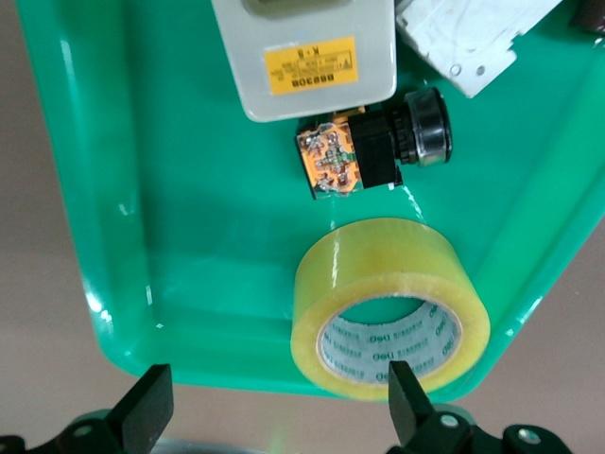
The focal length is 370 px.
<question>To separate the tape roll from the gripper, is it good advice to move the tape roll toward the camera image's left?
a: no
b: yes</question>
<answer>a: no</answer>
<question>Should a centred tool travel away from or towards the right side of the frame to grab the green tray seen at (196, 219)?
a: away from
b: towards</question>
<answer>a: away from</answer>
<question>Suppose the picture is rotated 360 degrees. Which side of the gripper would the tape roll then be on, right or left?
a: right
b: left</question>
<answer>a: right</answer>
